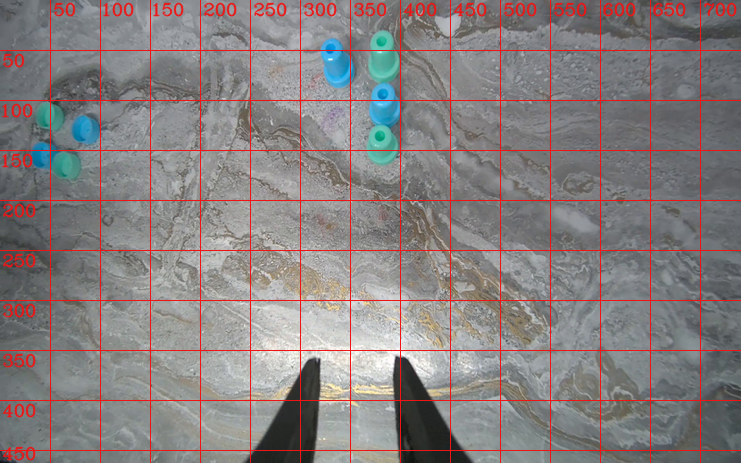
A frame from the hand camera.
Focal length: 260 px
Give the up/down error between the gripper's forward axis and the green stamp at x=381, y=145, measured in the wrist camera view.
Up: 5.2 cm

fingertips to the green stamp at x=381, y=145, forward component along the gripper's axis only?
13.4 cm

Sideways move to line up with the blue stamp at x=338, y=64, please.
Left: 1.9 cm

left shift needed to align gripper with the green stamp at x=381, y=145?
No

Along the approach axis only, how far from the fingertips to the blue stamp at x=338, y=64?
17.3 cm

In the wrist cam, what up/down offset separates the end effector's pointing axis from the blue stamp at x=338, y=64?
Up: 10.3 cm

